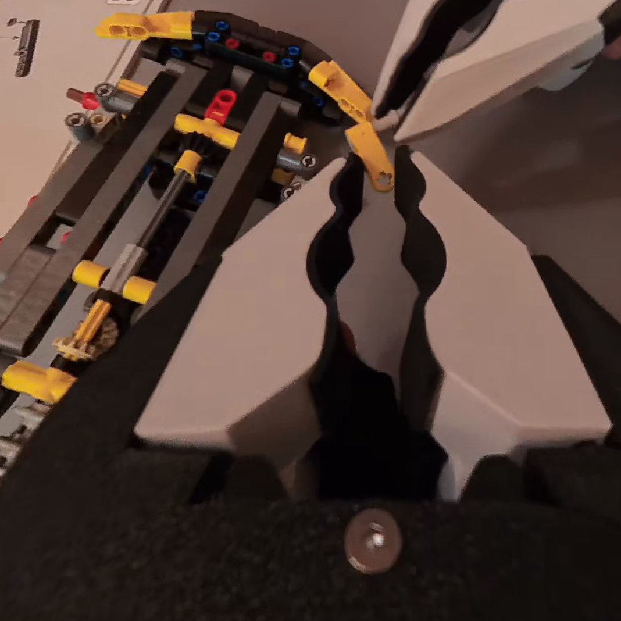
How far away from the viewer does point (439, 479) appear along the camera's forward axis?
15.4 cm

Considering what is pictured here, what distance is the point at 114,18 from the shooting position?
0.18 meters

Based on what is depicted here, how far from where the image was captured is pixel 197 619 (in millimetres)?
53

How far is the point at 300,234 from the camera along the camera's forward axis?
0.334 ft

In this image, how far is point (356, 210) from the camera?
0.12 metres

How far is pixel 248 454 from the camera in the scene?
0.07 meters

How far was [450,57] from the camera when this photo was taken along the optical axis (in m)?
0.12

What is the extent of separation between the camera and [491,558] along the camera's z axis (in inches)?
2.07

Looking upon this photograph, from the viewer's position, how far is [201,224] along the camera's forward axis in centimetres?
16.2

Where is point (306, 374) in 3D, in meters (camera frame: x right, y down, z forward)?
(0.000, 0.008, 0.076)
